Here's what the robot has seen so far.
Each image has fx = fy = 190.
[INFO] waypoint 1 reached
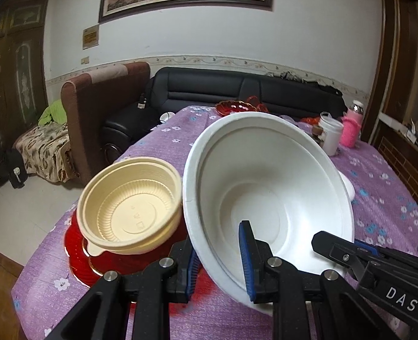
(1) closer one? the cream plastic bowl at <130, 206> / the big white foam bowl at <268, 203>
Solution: the big white foam bowl
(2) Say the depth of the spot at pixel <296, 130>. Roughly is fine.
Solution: 15cm
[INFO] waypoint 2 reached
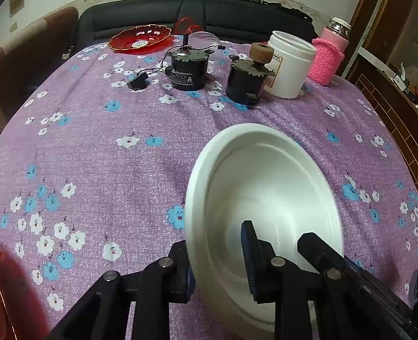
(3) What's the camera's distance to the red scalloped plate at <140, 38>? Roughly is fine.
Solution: 40cm
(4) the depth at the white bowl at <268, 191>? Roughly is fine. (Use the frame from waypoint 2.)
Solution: 14cm
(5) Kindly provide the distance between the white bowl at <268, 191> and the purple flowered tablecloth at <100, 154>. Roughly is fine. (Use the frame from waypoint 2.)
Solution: 18cm
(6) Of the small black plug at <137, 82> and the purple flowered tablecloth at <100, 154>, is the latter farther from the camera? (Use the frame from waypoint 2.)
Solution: no
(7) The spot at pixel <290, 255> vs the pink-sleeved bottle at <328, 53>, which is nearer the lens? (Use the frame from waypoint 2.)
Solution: the spot at pixel <290, 255>
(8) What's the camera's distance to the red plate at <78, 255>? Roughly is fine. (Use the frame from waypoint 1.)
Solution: 17cm
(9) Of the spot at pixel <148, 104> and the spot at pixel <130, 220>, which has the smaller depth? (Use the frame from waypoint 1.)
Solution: the spot at pixel <130, 220>
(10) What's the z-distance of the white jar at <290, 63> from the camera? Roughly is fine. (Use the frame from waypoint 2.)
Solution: 24cm
